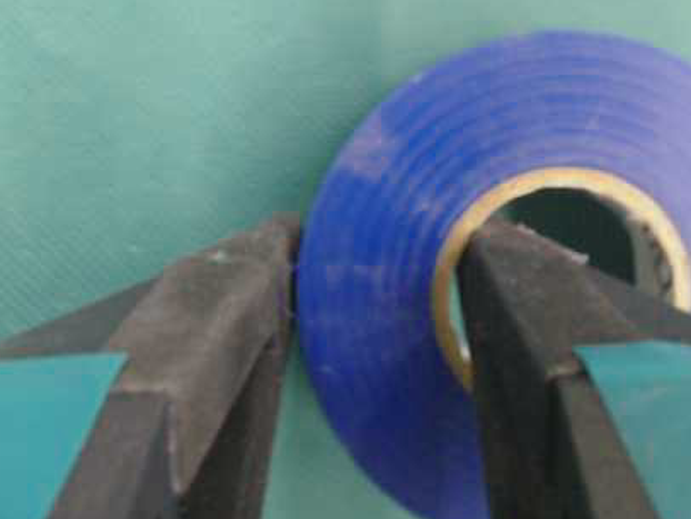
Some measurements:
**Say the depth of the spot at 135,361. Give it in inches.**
4.0 in

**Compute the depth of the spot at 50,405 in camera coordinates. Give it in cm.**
9.3 cm

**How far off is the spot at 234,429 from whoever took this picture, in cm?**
13.5 cm

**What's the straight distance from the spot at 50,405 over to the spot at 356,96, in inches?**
3.9 in

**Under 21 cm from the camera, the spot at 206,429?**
Yes

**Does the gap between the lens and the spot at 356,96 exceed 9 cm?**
Yes

